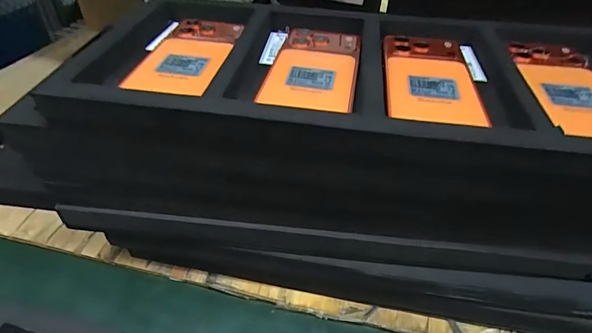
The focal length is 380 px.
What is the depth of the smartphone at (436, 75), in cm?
33.3
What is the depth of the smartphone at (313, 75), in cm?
34.1
